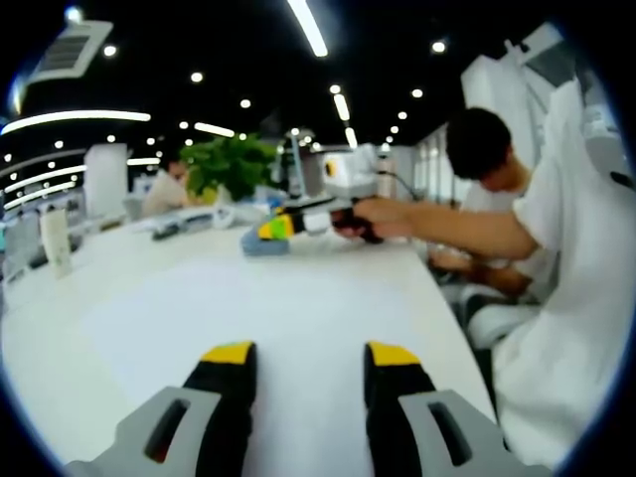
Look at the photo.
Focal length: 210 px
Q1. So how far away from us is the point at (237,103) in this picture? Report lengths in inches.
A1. 137.3 in

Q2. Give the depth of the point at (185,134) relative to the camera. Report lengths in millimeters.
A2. 4235 mm

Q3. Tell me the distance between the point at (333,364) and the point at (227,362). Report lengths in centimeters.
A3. 6.4 cm

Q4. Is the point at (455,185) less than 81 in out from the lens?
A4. no

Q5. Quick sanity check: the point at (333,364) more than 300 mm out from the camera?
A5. no

